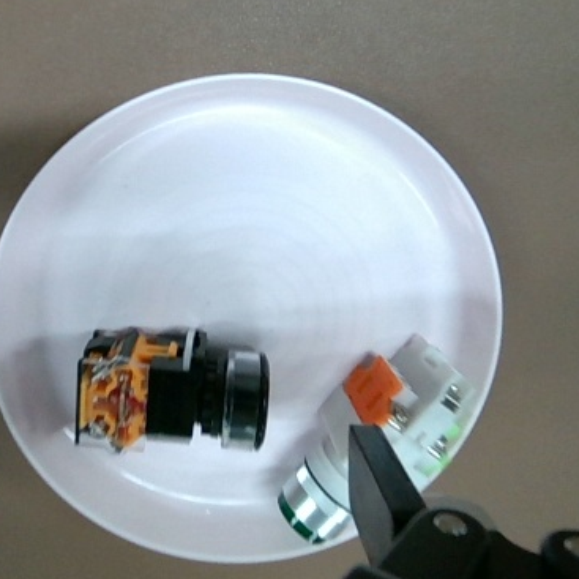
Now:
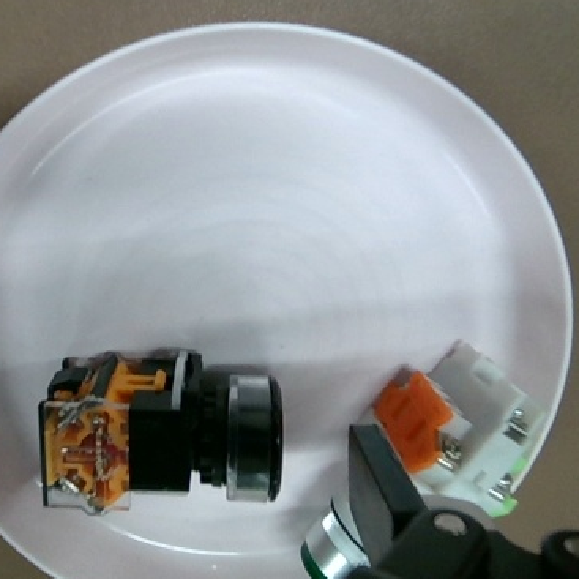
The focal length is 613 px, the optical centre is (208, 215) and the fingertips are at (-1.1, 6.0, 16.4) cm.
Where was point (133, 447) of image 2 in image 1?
[150, 399]
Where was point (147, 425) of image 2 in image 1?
[162, 382]
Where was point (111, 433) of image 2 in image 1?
[133, 387]
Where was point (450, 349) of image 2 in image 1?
[407, 341]
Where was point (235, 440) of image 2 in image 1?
[231, 401]
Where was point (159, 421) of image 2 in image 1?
[172, 379]
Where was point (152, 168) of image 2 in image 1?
[176, 180]
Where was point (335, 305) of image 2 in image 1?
[316, 298]
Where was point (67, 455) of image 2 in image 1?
[97, 403]
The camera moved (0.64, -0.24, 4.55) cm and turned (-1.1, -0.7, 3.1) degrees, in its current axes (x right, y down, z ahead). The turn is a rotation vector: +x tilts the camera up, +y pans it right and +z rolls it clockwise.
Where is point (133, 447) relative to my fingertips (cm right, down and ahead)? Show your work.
Match in image 1: (150, 399)
Lens distortion: small
Without the rotation = (150, 399) rotated by (1.1, 0.7, -3.1) degrees = (167, 389)
Shift in y = 389 − 447 = -58 px
Pixels from centre = 389 − 215 = 174 px
Depth = (focal length × move down − pixels from centre × move ahead) / shift = (613 × (-0.24) − 174 × 4.55) / (-58) = (-147.12 − 791.7) / (-58) = -938.82 / (-58) = 16.2 cm
Right of the camera = (x − centre x) × depth / focal length = (133 − 208) × 16.2 / 613 = -2.0 cm
Down from the camera = (y − centre y) × depth / focal length = (447 − 215) × 16.2 / 613 = 6.1 cm
From the fingertips = (right, down, depth) − fingertips = (-2.0, 6.1, 16.2) − (-1.1, 6.0, 16.4) = (-0.9, 0.1, -0.2) cm
Would the fingertips close on that exact spot? yes
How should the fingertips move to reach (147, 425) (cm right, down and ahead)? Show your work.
Match in image 1: (162, 382)
Lens distortion: small
Without the rotation = (162, 382) rotated by (1.1, 0.7, -3.1) degrees = (178, 371)
Shift in y = 371 − 425 = -54 px
Pixels from centre = 371 − 215 = 156 px
Depth = (focal length × move down − pixels from centre × move ahead) / shift = (613 × (-0.24) − 156 × 4.55) / (-54) = (-147.12 − 709.8) / (-54) = -856.92 / (-54) = 15.9 cm
Right of the camera = (x − centre x) × depth / focal length = (147 − 208) × 15.9 / 613 = -1.6 cm
Down from the camera = (y − centre y) × depth / focal length = (425 − 215) × 15.9 / 613 = 5.4 cm
From the fingertips = (right, down, depth) − fingertips = (-1.6, 5.4, 15.9) − (-1.1, 6.0, 16.4) = (-0.5, -0.6, -0.5) cm
Would the fingertips close on that exact spot? yes
